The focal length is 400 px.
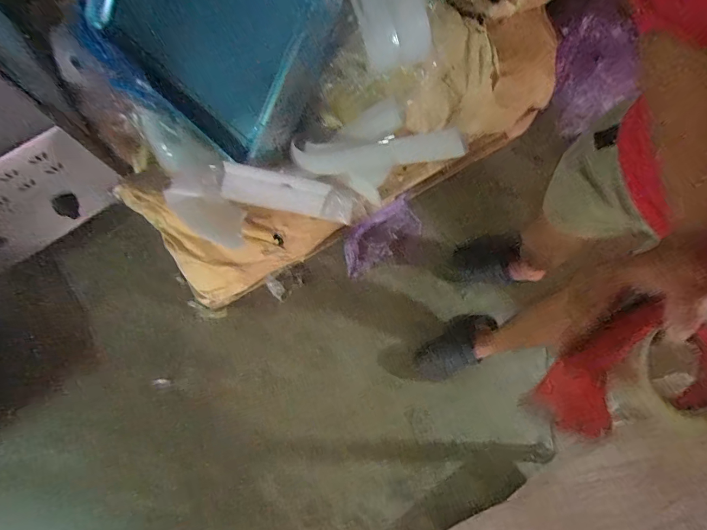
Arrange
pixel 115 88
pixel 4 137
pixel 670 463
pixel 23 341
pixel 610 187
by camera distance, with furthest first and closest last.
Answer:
pixel 23 341 → pixel 115 88 → pixel 4 137 → pixel 610 187 → pixel 670 463

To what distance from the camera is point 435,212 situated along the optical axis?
125.3 cm

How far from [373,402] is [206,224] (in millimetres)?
691

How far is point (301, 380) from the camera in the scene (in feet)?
3.976

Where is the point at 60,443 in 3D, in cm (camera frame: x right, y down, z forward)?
(-79.2, 48.2, 108.1)

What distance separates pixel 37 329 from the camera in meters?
1.074

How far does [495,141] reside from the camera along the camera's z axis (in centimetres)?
129.5

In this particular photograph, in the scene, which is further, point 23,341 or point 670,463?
point 23,341

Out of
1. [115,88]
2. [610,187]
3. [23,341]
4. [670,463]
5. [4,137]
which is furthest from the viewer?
[23,341]

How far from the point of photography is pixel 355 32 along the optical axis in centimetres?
78.4

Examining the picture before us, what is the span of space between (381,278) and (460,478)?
59.2 centimetres

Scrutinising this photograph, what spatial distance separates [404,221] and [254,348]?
0.598 meters

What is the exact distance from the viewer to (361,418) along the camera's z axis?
1.165 m

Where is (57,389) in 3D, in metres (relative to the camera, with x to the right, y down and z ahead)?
(-0.806, 0.339, 1.088)

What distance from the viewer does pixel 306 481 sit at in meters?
1.112

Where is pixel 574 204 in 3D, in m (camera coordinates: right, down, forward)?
(0.355, -0.098, 0.640)

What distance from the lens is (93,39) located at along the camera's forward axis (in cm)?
87.9

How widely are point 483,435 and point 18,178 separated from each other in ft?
4.240

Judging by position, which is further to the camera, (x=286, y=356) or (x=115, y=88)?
(x=286, y=356)

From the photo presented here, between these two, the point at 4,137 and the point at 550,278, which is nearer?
the point at 4,137

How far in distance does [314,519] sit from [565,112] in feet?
4.378

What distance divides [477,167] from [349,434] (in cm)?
91.5

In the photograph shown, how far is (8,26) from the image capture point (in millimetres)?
837
